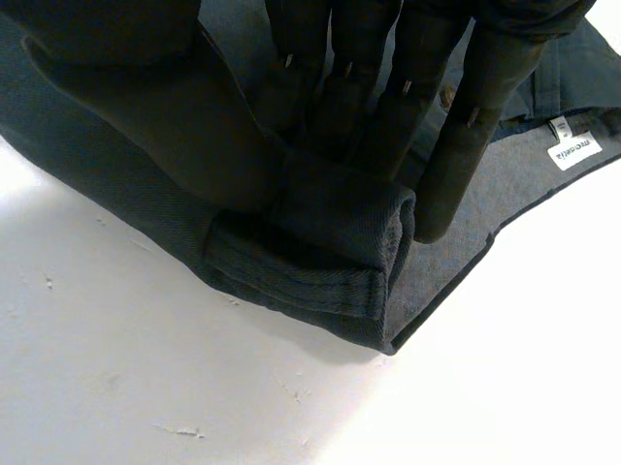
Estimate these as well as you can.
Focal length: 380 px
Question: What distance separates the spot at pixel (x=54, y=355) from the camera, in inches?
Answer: 4.0

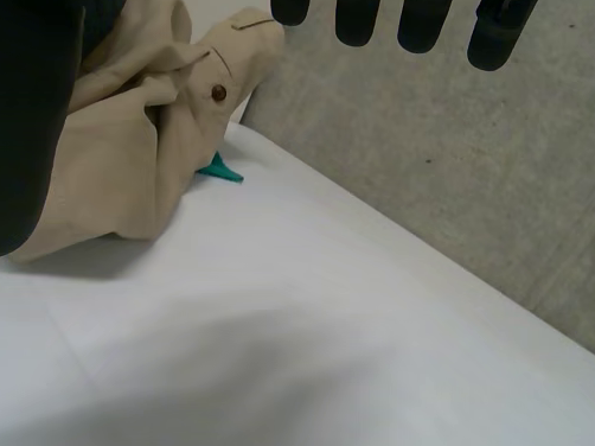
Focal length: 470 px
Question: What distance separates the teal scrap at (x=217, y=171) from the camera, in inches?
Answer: 19.4

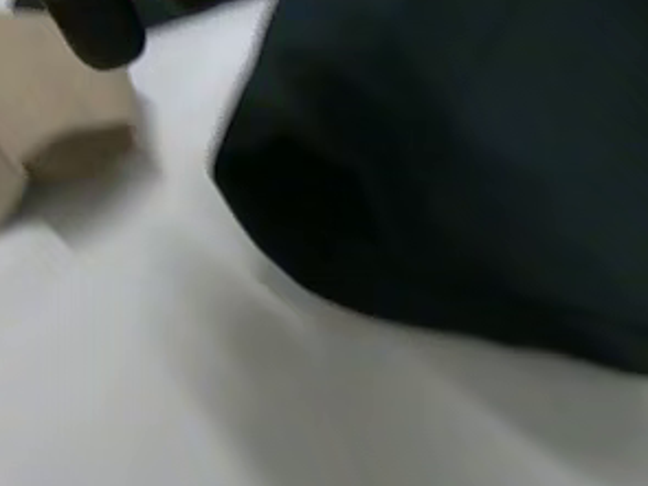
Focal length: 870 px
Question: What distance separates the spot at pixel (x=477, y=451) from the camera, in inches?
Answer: 7.4

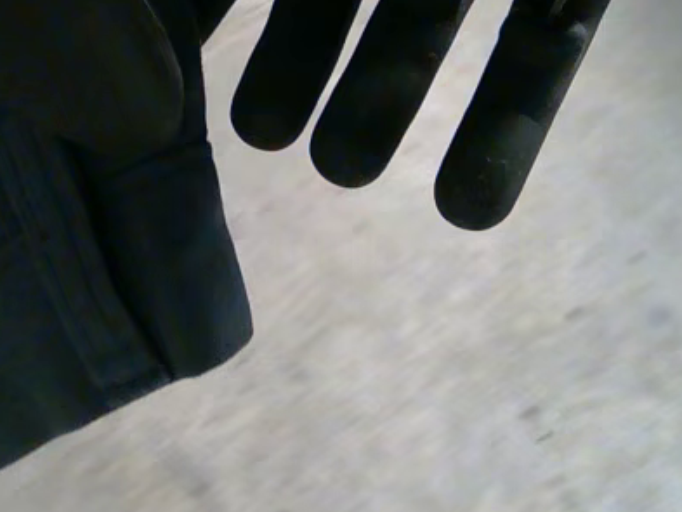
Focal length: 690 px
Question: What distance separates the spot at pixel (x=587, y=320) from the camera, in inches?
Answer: 27.9

